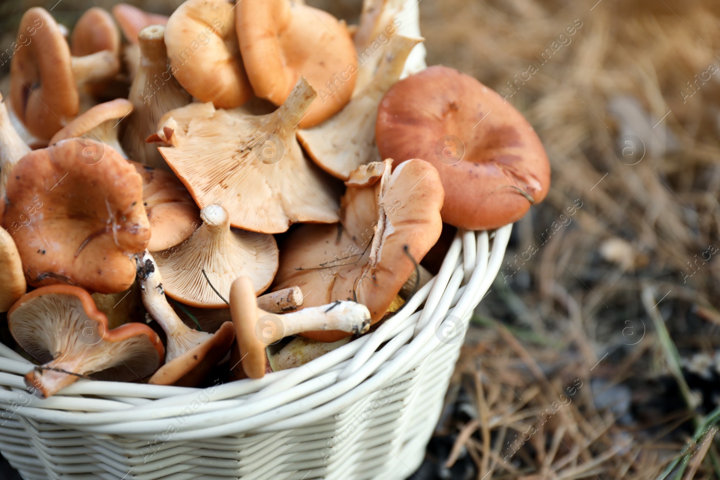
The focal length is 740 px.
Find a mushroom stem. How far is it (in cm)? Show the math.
Location: (151, 97)
Edge pixels: (144, 163), (158, 25)
Span in pixels = √((158 − 144)² + (163 − 25)²) = 139 px
Actual span ≈ 5.7 cm
Depth = focal length × actual span / span in pixels = 740 × 5.7 / 139 = 30.3 cm
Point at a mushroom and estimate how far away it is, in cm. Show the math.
Location: (250, 164)
Edge pixels: (161, 121), (336, 205)
Span in pixels = √((336 − 161)² + (205 − 121)²) = 194 px
Actual span ≈ 7.7 cm
Depth = focal length × actual span / span in pixels = 740 × 7.7 / 194 = 29.4 cm
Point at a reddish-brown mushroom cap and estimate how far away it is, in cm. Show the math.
Location: (366, 241)
Edge pixels: (301, 310), (438, 175)
Span in pixels = √((438 − 301)² + (310 − 175)²) = 192 px
Actual span ≈ 7.0 cm
Depth = focal length × actual span / span in pixels = 740 × 7.0 / 192 = 27.0 cm
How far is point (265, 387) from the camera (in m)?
0.235
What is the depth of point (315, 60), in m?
0.312
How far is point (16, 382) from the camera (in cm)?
23.1
